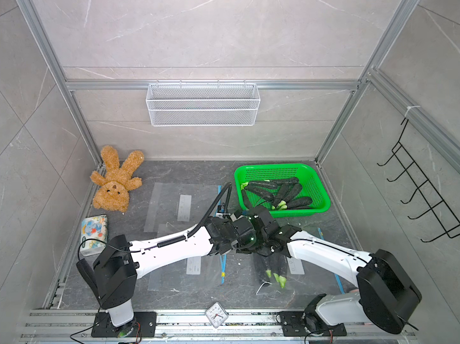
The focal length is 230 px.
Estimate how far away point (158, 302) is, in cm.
79.8
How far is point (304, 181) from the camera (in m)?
1.097
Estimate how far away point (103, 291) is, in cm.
45.3
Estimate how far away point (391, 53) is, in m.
0.827
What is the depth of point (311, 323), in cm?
66.3
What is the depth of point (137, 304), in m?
0.797
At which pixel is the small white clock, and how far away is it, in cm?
(217, 315), 75.4 cm
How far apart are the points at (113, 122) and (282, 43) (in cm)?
77.9
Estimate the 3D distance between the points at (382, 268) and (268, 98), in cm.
74.7
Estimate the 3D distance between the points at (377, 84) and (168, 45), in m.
0.767
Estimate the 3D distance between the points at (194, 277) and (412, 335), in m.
0.725
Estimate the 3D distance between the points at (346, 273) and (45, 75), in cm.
110.8
